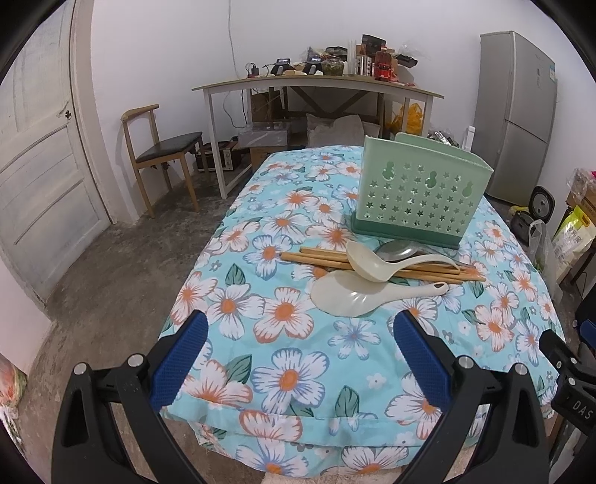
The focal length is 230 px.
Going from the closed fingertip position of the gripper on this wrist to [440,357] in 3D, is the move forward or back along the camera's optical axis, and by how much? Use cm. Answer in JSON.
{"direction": "back", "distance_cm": 6.3}

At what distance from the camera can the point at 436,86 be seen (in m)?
1.45

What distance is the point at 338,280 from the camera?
253 mm

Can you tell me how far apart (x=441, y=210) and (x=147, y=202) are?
1.52 m

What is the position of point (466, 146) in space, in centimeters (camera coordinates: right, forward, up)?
(164.5, 161.6, 101.9)

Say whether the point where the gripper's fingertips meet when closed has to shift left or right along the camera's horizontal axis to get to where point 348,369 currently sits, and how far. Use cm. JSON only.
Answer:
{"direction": "right", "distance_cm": 4.5}

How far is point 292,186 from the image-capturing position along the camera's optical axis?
41.2 centimetres

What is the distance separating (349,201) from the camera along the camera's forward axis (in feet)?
1.24

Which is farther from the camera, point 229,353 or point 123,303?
point 123,303

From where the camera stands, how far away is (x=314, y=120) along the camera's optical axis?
1451mm

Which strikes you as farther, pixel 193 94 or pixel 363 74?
pixel 193 94

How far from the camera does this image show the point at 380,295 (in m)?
0.24

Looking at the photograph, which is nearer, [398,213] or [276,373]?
[276,373]

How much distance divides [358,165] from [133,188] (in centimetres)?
144.5

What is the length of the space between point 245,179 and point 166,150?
657 millimetres

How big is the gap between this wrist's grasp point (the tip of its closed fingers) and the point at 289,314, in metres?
0.10

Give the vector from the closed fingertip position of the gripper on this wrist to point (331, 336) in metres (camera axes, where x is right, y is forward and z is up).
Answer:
(0.032, 0.076, -0.047)

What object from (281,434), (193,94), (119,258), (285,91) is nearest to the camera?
(281,434)

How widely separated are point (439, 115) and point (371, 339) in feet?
7.85

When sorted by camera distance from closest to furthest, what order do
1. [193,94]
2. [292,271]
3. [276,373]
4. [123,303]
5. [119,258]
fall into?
[276,373]
[292,271]
[123,303]
[119,258]
[193,94]

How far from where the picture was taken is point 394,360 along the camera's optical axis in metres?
0.19

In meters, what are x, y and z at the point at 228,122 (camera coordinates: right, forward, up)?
(-0.647, 1.826, 1.196)

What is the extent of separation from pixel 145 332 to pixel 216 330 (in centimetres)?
77.1

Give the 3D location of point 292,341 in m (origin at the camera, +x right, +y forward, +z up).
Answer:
(-0.005, 0.205, -0.086)

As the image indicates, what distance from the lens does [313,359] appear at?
0.19 m

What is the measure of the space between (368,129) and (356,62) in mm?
503

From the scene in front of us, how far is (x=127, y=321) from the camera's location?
2.459 feet
